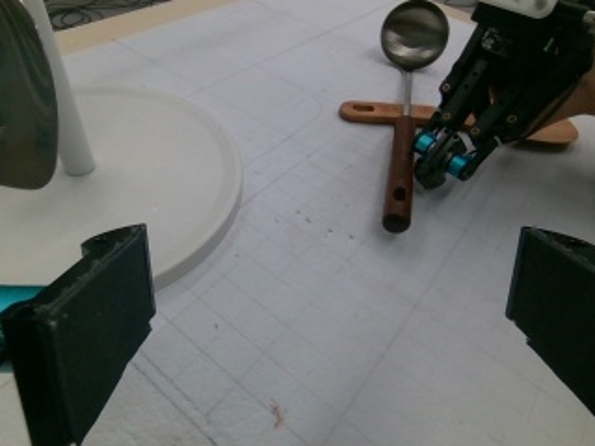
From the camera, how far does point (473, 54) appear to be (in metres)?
0.278

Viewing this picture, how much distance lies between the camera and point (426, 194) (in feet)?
0.987

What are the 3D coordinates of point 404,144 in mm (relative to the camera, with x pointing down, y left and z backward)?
(-60, -81, -310)

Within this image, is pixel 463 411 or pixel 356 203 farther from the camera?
pixel 356 203

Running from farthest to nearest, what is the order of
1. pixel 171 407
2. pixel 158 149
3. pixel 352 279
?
pixel 158 149 > pixel 352 279 > pixel 171 407

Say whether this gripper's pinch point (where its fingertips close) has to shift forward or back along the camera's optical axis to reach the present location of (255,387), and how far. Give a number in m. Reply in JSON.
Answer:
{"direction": "forward", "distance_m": 0.077}

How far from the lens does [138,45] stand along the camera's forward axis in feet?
1.324

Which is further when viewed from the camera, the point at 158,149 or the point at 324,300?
the point at 158,149

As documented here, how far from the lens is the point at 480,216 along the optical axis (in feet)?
0.959

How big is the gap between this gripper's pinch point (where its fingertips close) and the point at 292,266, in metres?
0.129

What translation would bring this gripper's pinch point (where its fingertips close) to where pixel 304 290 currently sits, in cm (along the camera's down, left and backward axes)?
(3.1, 0.4, -11.7)

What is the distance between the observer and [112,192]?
0.816ft

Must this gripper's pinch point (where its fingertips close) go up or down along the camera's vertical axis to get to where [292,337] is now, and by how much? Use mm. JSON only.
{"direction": "down", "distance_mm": 52}

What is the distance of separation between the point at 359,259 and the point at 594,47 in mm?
187

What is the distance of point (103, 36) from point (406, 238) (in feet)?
1.205

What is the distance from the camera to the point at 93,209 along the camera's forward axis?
238 millimetres

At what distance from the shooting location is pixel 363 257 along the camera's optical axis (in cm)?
25.3

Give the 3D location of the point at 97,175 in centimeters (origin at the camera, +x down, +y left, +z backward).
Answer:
(-3.1, 12.9, -25.7)

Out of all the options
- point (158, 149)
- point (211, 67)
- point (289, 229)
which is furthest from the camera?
point (211, 67)

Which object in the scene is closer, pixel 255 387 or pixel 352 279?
pixel 255 387

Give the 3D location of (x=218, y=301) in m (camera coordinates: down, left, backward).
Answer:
(0.043, 0.043, -0.219)

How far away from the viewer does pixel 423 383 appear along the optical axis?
0.203 m

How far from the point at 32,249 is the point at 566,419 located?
287 millimetres

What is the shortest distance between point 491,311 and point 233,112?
24.6 cm

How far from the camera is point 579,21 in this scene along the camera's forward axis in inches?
8.82

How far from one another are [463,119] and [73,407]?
0.297m

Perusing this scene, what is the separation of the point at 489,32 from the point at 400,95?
0.134 m
